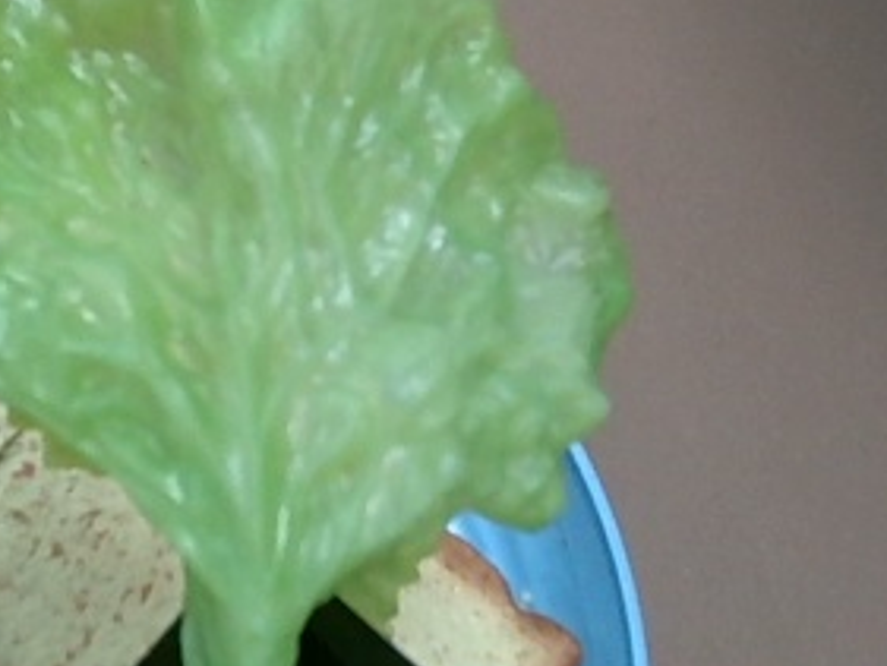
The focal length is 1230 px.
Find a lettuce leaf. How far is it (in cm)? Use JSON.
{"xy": [213, 329], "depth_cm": 12.7}
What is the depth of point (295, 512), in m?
0.12
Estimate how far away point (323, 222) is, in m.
0.14
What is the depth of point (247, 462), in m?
0.12
